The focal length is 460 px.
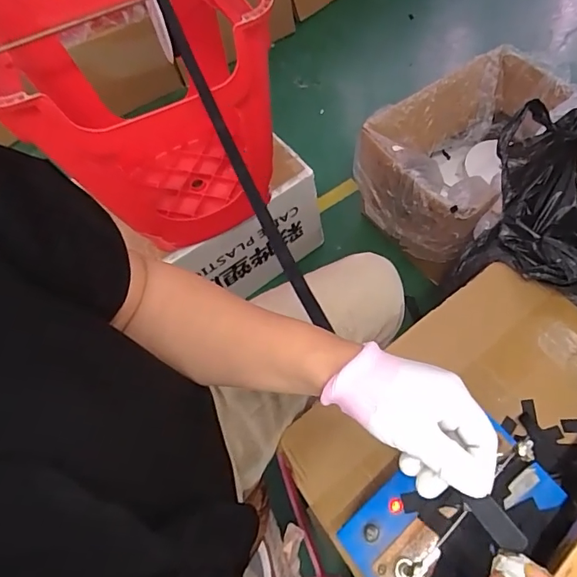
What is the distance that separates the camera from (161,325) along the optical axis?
368 mm

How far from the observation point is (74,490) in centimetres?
23.9

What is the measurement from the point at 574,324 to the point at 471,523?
0.332 metres

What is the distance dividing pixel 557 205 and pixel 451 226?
267 millimetres

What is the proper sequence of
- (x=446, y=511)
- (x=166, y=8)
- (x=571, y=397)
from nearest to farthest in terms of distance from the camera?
(x=446, y=511) < (x=571, y=397) < (x=166, y=8)

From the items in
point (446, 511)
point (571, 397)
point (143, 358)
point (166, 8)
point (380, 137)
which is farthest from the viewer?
point (380, 137)

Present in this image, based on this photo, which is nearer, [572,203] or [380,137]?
[572,203]

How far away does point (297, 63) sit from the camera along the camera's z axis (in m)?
1.766

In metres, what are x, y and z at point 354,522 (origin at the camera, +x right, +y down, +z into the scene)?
(0.063, 0.201, 0.431)

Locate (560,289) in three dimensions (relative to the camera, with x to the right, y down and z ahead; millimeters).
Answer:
(385, 1, 605)

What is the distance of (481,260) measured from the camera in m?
0.674

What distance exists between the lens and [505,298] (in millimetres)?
621

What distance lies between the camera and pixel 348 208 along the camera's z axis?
1.310m

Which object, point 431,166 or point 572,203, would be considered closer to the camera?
point 572,203

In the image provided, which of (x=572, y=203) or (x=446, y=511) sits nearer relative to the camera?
(x=446, y=511)

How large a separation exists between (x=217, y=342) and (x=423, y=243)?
74.1cm

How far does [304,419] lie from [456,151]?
37.81 inches

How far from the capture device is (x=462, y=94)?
107.3 centimetres

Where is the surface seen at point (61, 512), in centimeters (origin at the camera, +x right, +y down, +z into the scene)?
(-9.3, 9.2, 23.1)

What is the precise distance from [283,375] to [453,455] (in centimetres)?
13.2

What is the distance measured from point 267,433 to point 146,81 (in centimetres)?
131.6

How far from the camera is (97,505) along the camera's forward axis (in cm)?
24.6

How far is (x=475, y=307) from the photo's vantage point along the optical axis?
0.622m
